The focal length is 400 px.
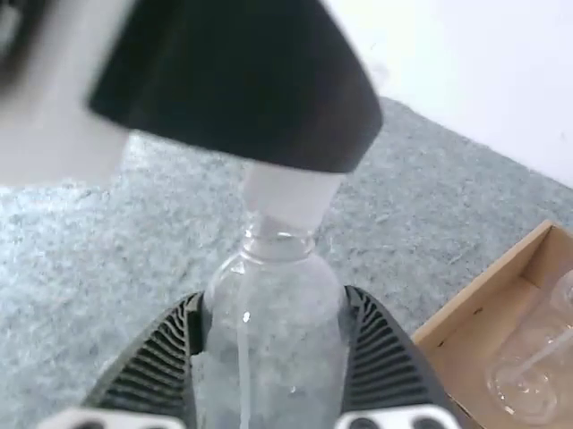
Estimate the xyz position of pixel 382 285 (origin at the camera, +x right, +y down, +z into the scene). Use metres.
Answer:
(0.061, 0.049, 0.280)

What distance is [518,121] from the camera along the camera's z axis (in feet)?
1.268

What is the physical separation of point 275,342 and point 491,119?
369 millimetres

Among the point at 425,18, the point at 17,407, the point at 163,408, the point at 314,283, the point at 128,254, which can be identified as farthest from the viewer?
the point at 425,18

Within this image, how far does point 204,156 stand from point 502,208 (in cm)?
26.5

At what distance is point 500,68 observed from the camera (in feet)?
1.244

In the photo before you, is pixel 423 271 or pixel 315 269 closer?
pixel 315 269

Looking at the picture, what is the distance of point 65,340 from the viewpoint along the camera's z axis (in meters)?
0.235

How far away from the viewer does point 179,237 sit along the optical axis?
29.3 cm

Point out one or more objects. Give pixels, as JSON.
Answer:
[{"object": "clear bottle", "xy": [269, 349]}]

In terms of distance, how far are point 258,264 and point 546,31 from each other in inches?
14.60

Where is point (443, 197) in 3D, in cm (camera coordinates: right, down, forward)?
(13.0, -1.6, 35.4)

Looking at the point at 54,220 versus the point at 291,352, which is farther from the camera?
the point at 54,220

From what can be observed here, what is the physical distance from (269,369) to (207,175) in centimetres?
24.4

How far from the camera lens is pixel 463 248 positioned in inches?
12.29

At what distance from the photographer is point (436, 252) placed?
0.306m

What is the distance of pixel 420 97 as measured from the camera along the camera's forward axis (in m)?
0.435

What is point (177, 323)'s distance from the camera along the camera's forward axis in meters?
0.110
